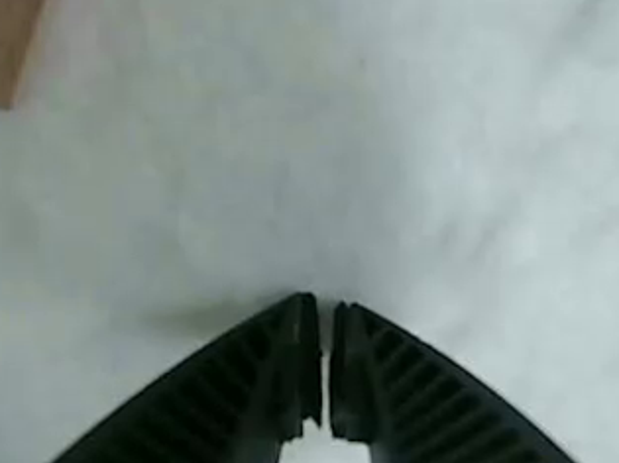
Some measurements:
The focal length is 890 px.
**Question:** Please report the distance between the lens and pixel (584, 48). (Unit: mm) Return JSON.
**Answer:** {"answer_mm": 110}

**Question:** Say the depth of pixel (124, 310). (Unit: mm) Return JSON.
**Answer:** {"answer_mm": 120}

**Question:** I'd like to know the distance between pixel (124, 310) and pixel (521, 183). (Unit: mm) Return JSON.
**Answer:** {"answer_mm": 55}

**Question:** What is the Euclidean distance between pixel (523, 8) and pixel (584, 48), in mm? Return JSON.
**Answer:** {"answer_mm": 9}

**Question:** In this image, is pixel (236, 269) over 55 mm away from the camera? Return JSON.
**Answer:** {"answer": true}

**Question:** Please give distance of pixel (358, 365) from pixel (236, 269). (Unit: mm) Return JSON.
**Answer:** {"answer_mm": 21}

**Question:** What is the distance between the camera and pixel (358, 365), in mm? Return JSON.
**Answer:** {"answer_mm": 109}

